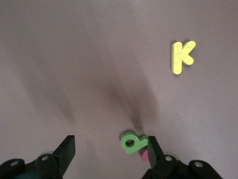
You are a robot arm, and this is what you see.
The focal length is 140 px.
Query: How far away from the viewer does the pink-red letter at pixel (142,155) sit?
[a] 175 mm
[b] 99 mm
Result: a
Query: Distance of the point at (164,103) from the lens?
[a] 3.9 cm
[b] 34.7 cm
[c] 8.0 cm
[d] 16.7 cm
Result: d
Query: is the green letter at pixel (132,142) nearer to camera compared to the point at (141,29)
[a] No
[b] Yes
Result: a
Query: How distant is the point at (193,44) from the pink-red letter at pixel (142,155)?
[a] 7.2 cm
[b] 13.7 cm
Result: b
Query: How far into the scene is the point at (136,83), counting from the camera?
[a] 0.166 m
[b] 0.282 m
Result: a
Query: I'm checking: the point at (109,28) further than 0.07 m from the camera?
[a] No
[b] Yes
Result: b
